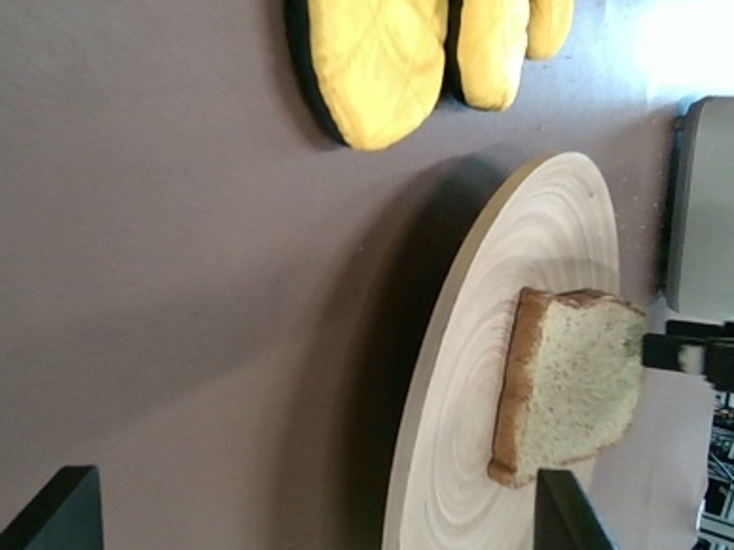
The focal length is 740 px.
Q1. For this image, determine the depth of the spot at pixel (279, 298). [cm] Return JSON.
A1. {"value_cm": 27.1}

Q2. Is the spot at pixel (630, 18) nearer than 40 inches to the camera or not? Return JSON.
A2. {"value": true}

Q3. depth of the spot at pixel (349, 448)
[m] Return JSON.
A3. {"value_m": 0.331}

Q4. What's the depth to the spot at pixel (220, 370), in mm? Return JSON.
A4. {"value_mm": 251}

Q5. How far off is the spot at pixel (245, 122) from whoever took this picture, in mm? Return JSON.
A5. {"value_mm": 241}

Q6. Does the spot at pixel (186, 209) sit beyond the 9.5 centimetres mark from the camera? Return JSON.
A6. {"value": true}

